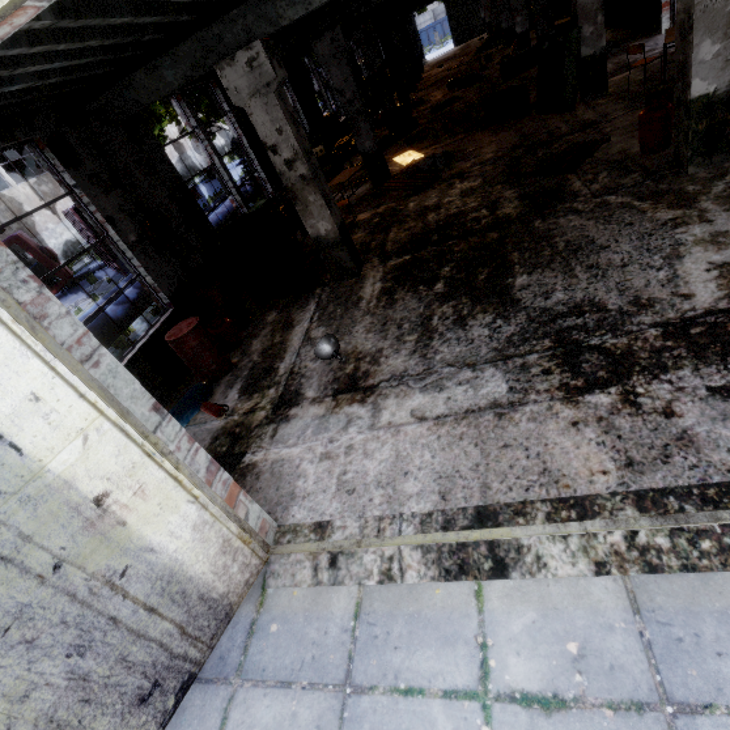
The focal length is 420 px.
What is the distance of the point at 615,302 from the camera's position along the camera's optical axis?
4.78 meters

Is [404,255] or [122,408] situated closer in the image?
[122,408]

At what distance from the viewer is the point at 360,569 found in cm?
366

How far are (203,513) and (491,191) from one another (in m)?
8.27

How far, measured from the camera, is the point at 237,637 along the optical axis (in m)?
3.70

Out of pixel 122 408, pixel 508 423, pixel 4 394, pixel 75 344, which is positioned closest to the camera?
pixel 4 394

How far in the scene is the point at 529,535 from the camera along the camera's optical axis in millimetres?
3224

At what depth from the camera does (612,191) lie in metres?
6.74

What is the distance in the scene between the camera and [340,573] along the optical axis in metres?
3.72

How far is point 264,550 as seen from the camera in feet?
13.3

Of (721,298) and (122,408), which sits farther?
(721,298)

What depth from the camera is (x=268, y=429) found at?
5.62 meters

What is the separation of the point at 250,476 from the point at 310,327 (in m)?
3.10

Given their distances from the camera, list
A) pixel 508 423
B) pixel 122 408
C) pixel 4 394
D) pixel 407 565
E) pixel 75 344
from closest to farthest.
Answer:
pixel 4 394
pixel 75 344
pixel 122 408
pixel 407 565
pixel 508 423

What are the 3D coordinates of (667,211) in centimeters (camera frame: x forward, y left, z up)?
(572, -419, 213)

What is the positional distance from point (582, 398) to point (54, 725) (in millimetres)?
4659

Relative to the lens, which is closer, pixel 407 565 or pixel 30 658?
pixel 30 658

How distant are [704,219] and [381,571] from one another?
5.79m

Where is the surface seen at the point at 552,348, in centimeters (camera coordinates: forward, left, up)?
(464, -209, 19)

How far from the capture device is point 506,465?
3780 mm

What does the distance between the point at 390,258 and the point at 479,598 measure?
643 centimetres

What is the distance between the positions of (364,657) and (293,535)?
51.5 inches

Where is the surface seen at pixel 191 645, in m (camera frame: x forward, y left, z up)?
(3.41, 1.39, -2.26)
